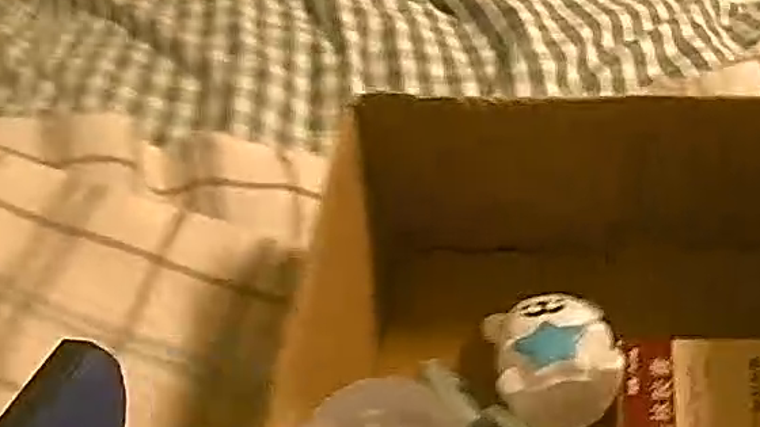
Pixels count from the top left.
- width across the white-and-blue plush toy near [559, 362]: 5 cm.
- real distance the white-and-blue plush toy near [559, 362] to the cardboard box near [695, 216]: 11 cm.
- the cardboard box near [695, 216] range from camera: 39 cm.
